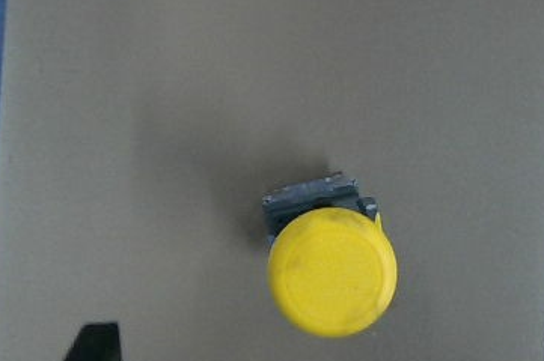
how far from the cap at x=332, y=269 are the gripper tips right now roughly 4.7 centimetres
